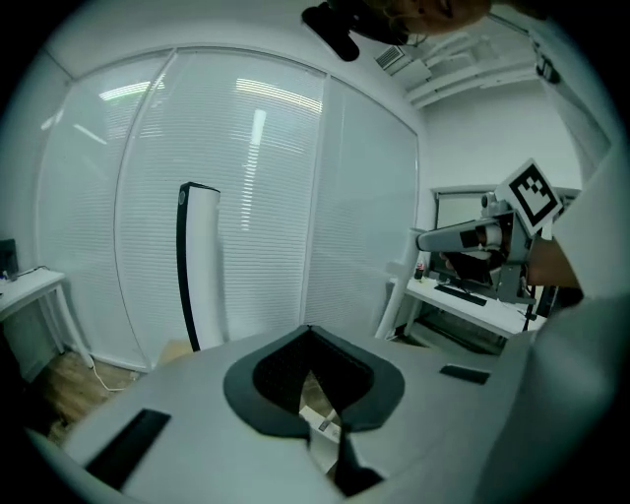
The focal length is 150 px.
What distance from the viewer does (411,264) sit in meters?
0.20

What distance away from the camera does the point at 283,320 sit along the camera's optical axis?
0.95m

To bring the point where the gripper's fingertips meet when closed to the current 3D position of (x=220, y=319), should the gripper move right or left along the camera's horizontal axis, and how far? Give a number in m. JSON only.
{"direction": "left", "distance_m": 0.403}

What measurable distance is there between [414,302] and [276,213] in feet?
5.89

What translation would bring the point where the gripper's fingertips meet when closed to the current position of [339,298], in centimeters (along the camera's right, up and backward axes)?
(19.4, -31.6, -100.1)

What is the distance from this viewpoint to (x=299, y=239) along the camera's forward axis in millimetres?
900

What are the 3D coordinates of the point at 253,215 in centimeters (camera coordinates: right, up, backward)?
(-32.5, 19.8, -76.6)

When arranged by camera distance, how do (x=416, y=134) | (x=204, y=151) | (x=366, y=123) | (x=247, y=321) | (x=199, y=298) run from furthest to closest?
(x=416, y=134)
(x=366, y=123)
(x=247, y=321)
(x=204, y=151)
(x=199, y=298)

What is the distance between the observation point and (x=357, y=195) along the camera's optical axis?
102.6 cm

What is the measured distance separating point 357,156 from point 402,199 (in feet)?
2.03

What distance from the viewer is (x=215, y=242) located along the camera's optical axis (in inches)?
19.25

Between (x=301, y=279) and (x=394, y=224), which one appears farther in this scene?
(x=394, y=224)

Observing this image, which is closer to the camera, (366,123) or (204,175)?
(204,175)

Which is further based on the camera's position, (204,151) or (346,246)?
(346,246)

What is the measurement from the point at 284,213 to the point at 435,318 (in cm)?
255.3

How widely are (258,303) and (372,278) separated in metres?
0.94

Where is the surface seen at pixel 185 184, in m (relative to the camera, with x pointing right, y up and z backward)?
(-0.415, 0.218, -0.370)

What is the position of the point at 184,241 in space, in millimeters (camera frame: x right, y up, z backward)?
(-418, 31, -393)

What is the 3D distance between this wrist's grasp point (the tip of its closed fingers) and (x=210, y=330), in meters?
0.61

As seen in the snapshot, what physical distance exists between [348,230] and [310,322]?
0.73 m

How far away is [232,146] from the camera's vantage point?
0.64 m

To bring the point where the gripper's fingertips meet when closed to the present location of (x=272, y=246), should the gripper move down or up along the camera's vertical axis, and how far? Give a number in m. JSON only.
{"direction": "up", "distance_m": 0.081}

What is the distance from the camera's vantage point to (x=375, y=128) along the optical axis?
1.00 m

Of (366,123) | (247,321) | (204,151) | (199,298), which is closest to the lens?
(199,298)

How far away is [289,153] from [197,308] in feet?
2.98

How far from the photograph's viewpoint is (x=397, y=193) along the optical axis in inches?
47.40

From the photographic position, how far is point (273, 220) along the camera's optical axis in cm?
81.4
